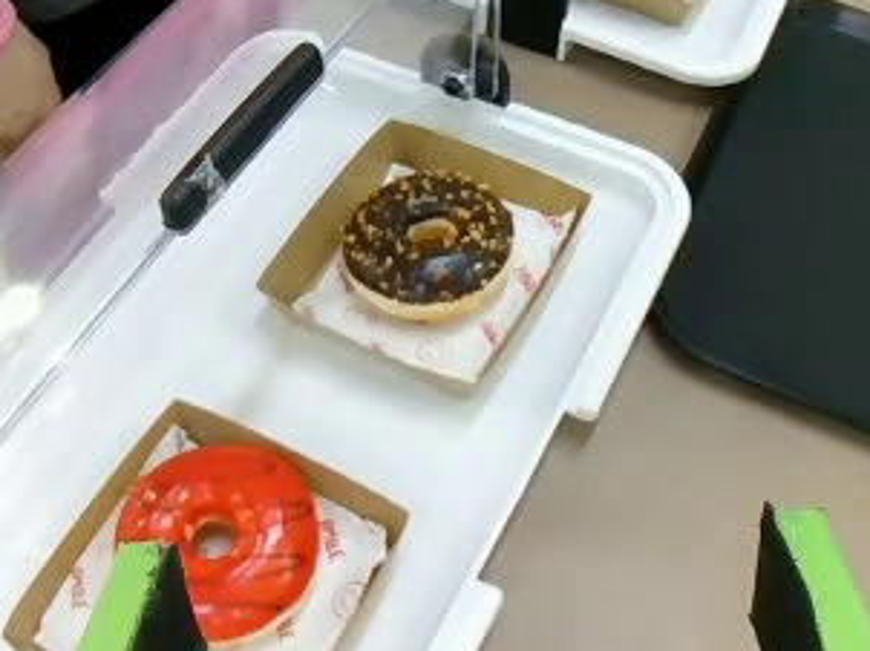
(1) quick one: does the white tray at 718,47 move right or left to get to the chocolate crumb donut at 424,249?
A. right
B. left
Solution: B. left
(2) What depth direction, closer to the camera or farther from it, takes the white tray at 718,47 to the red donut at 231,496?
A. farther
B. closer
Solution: B. closer
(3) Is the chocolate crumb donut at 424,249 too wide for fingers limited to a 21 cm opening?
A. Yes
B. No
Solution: B. No
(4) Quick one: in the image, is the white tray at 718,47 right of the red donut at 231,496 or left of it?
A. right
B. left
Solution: A. right
